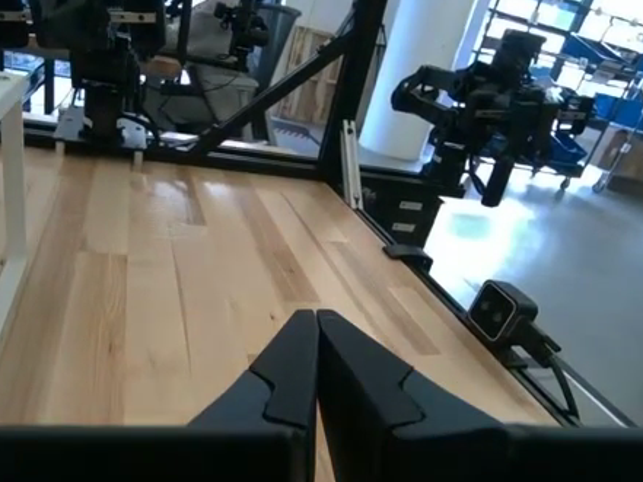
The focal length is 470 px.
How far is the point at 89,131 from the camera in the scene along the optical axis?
0.661m

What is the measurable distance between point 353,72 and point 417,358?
0.502 metres

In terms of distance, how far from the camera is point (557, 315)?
2.578m

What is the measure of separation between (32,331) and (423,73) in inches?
37.13

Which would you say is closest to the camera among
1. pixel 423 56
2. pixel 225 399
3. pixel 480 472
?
pixel 480 472

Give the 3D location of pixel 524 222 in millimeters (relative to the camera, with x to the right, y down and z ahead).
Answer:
(1611, -149, 3969)

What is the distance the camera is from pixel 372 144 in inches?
199.30

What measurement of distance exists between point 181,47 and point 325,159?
171.2 centimetres

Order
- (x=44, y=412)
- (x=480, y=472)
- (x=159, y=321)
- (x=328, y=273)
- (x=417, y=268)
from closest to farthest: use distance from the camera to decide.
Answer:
(x=480, y=472)
(x=44, y=412)
(x=159, y=321)
(x=328, y=273)
(x=417, y=268)

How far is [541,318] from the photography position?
2517 mm

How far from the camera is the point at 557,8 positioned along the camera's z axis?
16.650 feet

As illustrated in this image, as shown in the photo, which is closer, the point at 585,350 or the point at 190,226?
the point at 190,226

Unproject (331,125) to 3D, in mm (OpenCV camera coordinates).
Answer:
(14, -191, 796)

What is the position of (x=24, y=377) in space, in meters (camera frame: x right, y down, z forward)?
(-0.186, 0.086, 0.274)

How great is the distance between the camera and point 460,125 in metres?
0.857

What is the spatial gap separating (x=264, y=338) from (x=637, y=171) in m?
5.993

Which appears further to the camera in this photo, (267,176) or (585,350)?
(585,350)

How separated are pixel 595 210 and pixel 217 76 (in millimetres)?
4034

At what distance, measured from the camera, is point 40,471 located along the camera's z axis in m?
0.033

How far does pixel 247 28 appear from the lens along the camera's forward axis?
7.135 ft

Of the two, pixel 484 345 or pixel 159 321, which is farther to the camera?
pixel 484 345

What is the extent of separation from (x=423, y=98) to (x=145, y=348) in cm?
87.3

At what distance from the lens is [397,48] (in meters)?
4.664
